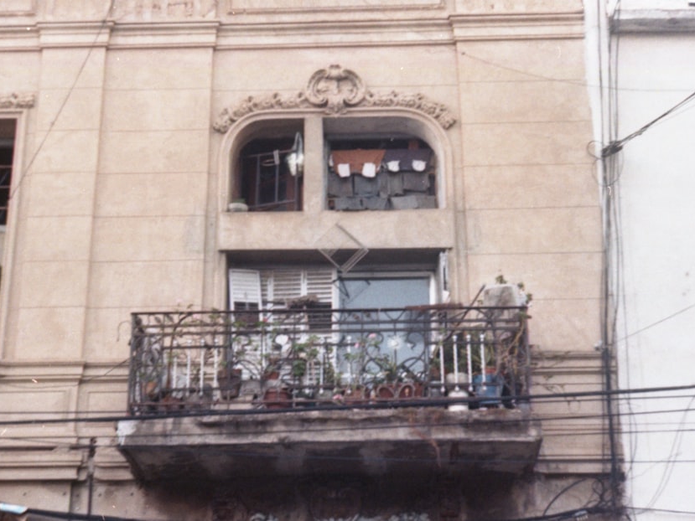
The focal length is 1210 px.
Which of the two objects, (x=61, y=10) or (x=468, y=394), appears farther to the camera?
(x=61, y=10)

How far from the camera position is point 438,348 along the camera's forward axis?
11767mm

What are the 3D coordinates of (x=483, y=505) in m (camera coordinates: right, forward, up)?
(1.33, 11.90, -2.41)

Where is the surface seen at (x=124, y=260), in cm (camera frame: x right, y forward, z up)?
(-239, 1301, 0)

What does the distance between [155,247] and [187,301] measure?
28.8 inches

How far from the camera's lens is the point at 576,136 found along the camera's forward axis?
13.3 meters

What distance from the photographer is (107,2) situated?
46.3 ft

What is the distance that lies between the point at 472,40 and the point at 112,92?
4139 mm

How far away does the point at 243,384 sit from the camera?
11.9 meters

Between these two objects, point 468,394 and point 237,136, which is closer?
point 468,394

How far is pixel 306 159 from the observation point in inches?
538

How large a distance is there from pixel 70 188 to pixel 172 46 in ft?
6.79

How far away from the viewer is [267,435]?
11.3 metres

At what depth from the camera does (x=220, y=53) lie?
14028 millimetres

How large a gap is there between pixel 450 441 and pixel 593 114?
14.2 ft

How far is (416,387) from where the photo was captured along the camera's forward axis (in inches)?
456

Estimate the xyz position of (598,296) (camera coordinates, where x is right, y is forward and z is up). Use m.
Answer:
(2.61, 12.63, -0.37)

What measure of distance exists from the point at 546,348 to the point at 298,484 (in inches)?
113

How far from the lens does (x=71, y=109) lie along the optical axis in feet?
44.8

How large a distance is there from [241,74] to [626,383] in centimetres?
554

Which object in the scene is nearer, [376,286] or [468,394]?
[468,394]
